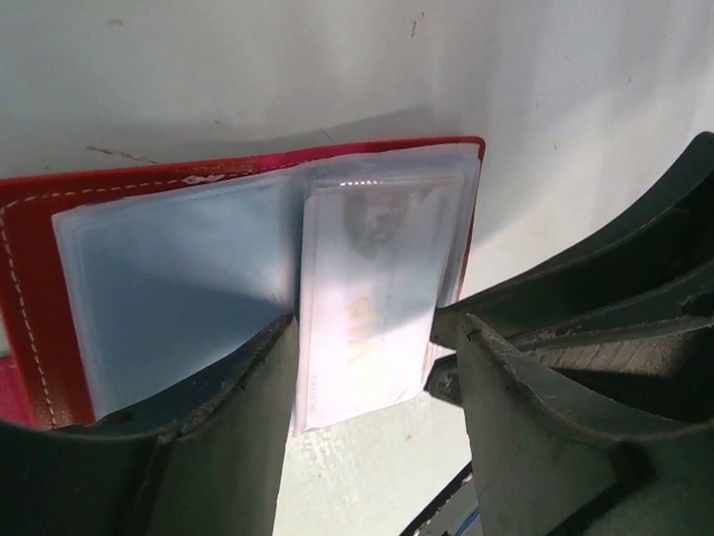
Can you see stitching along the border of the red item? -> Yes, pale stitching
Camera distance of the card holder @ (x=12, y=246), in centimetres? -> around 10.3 centimetres
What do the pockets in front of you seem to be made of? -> They seem to be made of clear, flexible plastic.
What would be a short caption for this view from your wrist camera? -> Gripper over an open card holder
